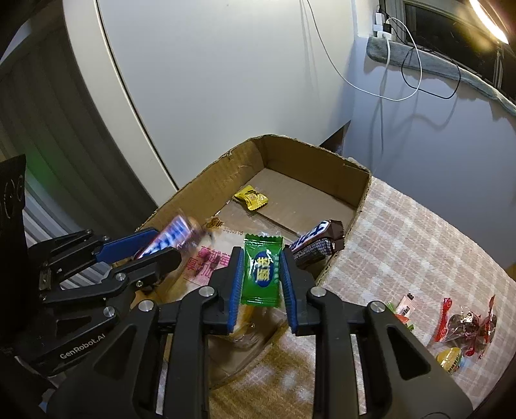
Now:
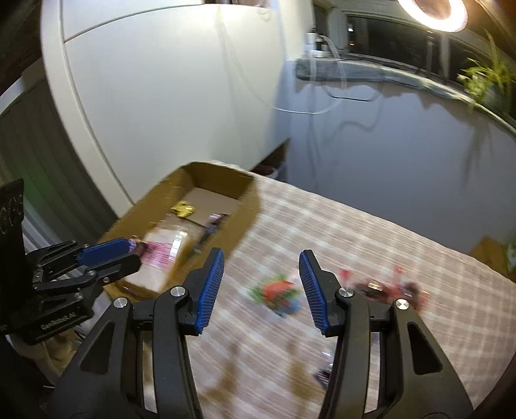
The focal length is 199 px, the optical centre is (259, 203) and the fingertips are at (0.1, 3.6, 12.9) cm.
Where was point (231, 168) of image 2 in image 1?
[329, 152]
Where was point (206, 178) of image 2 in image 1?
[281, 158]
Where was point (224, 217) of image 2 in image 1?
[337, 225]
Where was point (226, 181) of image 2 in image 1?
[313, 166]
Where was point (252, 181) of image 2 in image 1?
[368, 178]
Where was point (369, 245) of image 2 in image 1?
[461, 268]
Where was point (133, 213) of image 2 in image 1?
[180, 200]
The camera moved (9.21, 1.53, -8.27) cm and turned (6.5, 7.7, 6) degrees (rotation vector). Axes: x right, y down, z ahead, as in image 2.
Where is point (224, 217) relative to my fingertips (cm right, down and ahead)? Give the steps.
Match in image 1: (337, 225)
Lens distortion: small
Without the rotation = (337, 225) rotated by (-6.5, -7.7, -6) degrees = (312, 240)
Parallax in x = 312 - 224 = 88 px
Pixels from centre = 312 - 259 = 53 px
Depth = (focal length × move right - pixels from centre × move ahead) / parallax = (199 × 9.21 - 53 × (-8.27)) / 88 = (1832.79 - (-438.31)) / 88 = 2271.1 / 88 = 25.8 cm
Right of the camera = (x - centre x) × depth / focal length = (224 - 259) × 25.8 / 199 = -4.5 cm
Down from the camera = (y - centre y) × depth / focal length = (217 - 203) × 25.8 / 199 = 1.8 cm
Offset = (right, down, depth) - fingertips = (-4.5, 1.8, 25.8) - (0.1, 3.6, 12.9) = (-4.6, -1.8, 12.9) cm
Would closing now pinch that exact spot? no
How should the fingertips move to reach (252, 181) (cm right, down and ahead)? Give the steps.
Match in image 1: (368, 178)
Lens distortion: too large to triangulate
Depth ≈ 29.6 cm
Right of the camera = (x - centre x) × depth / focal length = (252 - 259) × 29.6 / 199 = -1.0 cm
Down from the camera = (y - centre y) × depth / focal length = (181 - 203) × 29.6 / 199 = -3.3 cm
Offset = (right, down, depth) - fingertips = (-1.0, -3.3, 29.6) - (0.1, 3.6, 12.9) = (-1.1, -6.9, 16.7) cm
Would closing now pinch that exact spot? no
